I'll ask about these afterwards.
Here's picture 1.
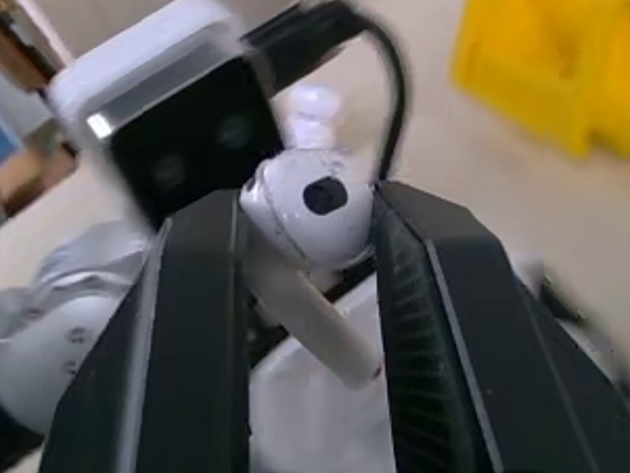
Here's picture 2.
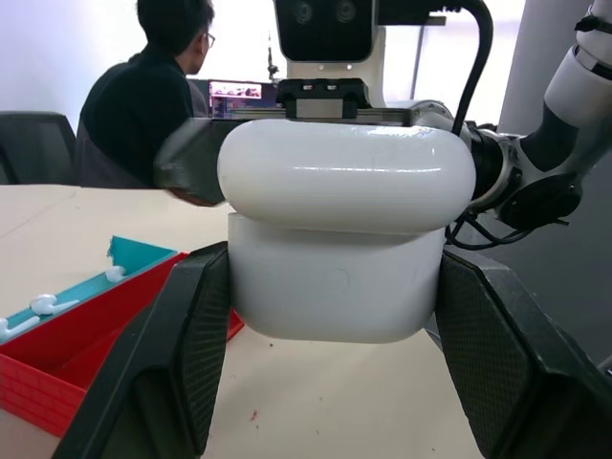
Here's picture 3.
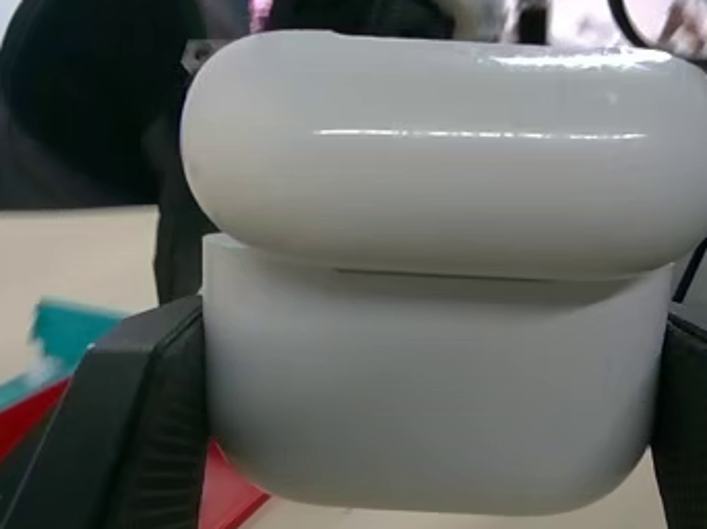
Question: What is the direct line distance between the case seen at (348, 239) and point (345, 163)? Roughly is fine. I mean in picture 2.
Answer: The distance is about 18 mm.

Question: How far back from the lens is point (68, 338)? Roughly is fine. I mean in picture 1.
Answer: I'd say 265 mm.

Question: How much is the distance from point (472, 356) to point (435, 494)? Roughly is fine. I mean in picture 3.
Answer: It's about 16 mm.

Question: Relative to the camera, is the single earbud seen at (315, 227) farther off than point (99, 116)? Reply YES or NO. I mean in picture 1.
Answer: NO

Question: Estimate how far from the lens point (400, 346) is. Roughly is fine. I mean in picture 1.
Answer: It's roughly 83 mm from the lens.

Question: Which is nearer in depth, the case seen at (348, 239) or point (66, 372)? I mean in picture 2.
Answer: The case seen at (348, 239) is in front.

